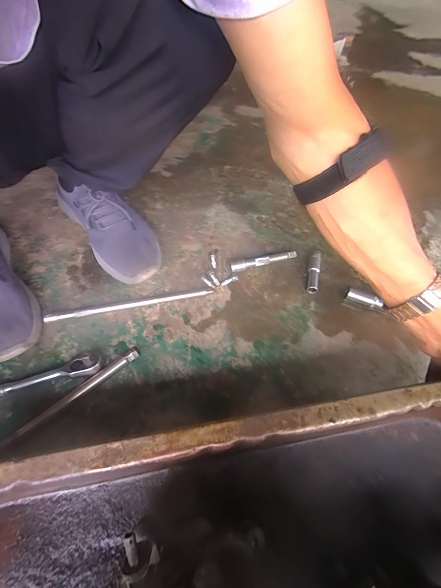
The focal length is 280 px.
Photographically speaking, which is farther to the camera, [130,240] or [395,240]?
[130,240]

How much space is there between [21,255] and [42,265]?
4.3 centimetres

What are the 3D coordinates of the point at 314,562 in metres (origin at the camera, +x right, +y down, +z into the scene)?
(0.100, 0.285, 0.299)

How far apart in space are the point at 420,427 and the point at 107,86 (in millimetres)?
508

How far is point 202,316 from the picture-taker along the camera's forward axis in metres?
0.44

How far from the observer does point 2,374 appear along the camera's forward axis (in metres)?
0.38

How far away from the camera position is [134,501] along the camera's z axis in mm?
312

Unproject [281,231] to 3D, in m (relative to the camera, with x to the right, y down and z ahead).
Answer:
(0.117, -0.119, 0.539)

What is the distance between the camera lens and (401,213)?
9.70 inches

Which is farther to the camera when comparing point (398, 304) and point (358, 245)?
point (398, 304)

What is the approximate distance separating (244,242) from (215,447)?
0.36 m

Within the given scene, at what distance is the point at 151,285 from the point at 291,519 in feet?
1.20

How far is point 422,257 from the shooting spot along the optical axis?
0.829 ft

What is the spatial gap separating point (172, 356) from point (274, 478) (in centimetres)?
19.9

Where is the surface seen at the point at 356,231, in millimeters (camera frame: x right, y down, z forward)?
(119, -54, 246)

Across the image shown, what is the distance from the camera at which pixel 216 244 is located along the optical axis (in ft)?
1.69

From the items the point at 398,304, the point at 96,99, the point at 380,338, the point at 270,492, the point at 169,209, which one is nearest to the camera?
the point at 96,99

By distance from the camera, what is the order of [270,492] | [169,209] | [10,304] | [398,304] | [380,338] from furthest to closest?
1. [169,209]
2. [380,338]
3. [10,304]
4. [270,492]
5. [398,304]

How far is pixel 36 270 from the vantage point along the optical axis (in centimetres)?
46.1

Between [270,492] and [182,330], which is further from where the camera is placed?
[182,330]

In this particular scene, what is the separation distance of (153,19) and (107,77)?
5.8 centimetres

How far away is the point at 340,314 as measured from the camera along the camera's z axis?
46.7cm

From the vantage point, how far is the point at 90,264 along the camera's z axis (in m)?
0.48
